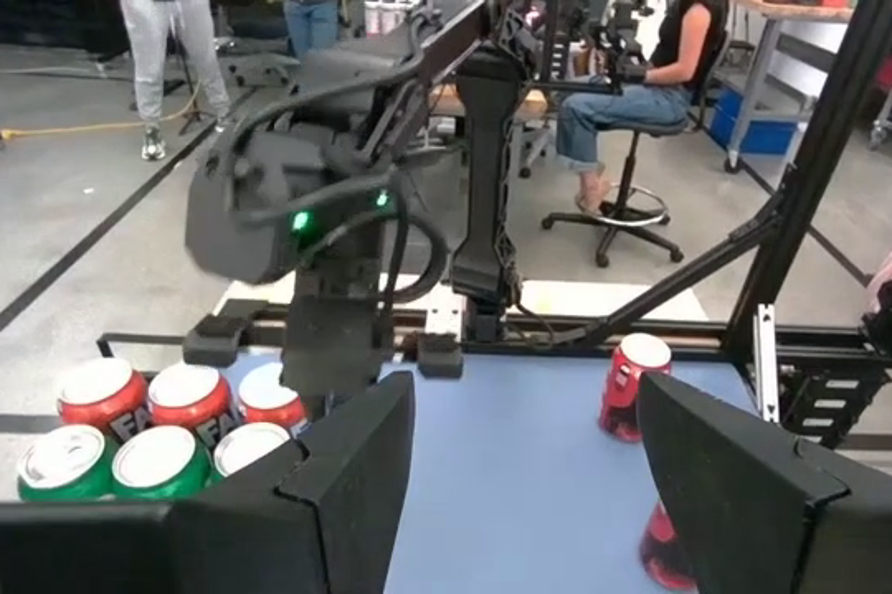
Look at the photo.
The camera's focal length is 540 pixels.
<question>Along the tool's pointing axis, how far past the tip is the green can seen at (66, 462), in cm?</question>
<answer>Something like 22.0 centimetres.</answer>
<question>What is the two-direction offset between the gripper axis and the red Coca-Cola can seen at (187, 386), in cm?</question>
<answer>It's 25.8 centimetres left and 16.8 centimetres down.</answer>
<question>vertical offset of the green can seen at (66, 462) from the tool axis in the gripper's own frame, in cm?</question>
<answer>You'd move 18.4 centimetres down.</answer>
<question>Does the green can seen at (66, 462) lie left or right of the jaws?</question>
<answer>The answer is left.</answer>
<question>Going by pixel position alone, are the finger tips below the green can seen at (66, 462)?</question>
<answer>No.</answer>
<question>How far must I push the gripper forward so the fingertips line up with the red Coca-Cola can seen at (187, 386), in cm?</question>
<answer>Estimated 30.3 centimetres.</answer>
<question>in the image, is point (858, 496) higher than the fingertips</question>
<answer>No.</answer>
